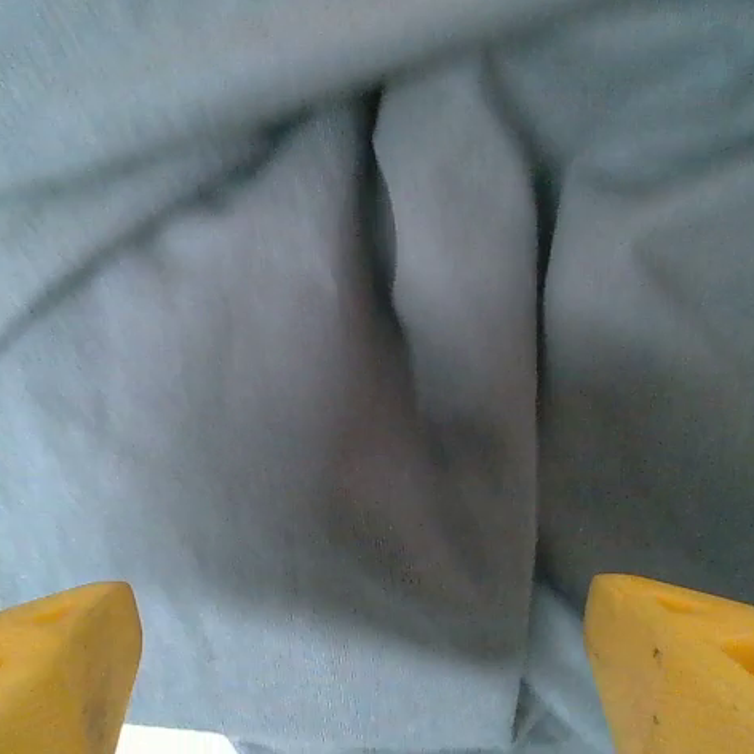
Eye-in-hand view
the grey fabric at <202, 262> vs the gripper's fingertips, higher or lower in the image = Higher.
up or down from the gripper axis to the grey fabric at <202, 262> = Up.
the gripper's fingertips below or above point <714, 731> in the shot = Above.
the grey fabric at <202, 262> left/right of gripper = Left.
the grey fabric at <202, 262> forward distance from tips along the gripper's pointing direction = 5.9 centimeters.
